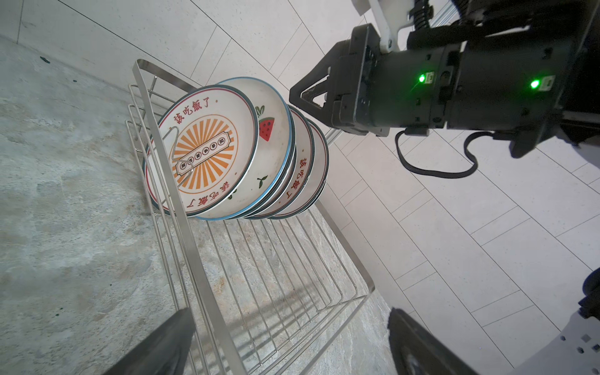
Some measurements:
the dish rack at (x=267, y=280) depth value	36 cm.
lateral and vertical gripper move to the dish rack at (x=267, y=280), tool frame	3 cm left / 19 cm down.
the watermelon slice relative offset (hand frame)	3 cm left / 5 cm up / 25 cm forward.
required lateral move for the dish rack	Left.
